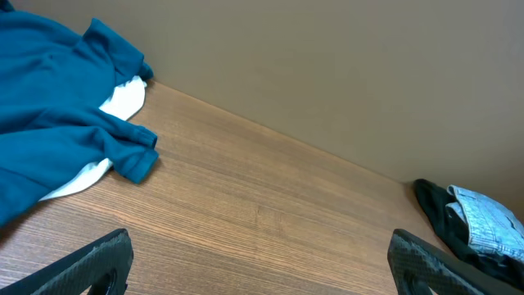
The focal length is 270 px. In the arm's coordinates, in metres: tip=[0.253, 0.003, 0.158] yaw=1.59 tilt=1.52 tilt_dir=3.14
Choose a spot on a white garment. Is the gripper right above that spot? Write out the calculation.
White garment: pixel (123, 105)
Spot straight below the gripper: below the picture
Offset right in the picture ≈ -0.174 m
Offset up in the picture ≈ 0.339 m
Picture right, in the arm's axes = (cos(yaw), sin(yaw)) = (cos(1.59), sin(1.59)) = (-0.019, 1.000)
Picture up, in the arm's axes = (-sin(yaw), cos(yaw)) = (-1.000, -0.019)
Move = offset right × picture right + offset up × picture up = -0.174 × (-0.019, 1.000) + 0.339 × (-1.000, -0.019) = (-0.336, -0.180) m
New position = tip + move = (0.253, 0.003) + (-0.336, -0.180) = (-0.083, -0.177) m
Distance to move = √((-0.336)² + (-0.180)²) = 0.381 m
Lined up (within 0.02 m)? 0.381 ≥ 0.02, so no
